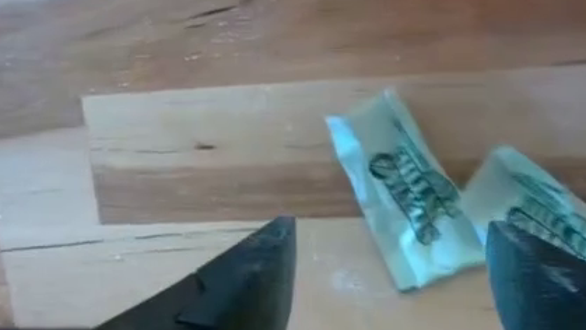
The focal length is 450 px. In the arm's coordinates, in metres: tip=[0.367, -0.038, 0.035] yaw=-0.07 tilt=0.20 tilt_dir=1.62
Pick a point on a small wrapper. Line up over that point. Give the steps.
Small wrapper: pixel (404, 189)
Where the gripper would land: (392, 209)
Error right in the image ≈ 0.005 m
Error up in the image ≈ 0.006 m
Image right, in the arm's axes = (cos(yaw), sin(yaw)) = (cos(-0.07), sin(-0.07)) = (0.998, -0.070)
Image up, in the arm's axes = (-sin(yaw), cos(yaw)) = (0.070, 0.998)
Move = error right * image right + error up * image up = 0.005 * (0.998, -0.070) + 0.006 * (0.070, 0.998) = (0.005, 0.006) m
Target = tip + move = (0.367, -0.038) + (0.005, 0.006) = (0.372, -0.032) m
Length of the move = sqrt(0.005^2 + 0.006^2) = 0.008 m
Lined up before moving (within 0.02 m)? 0.008 < 0.02, so yes
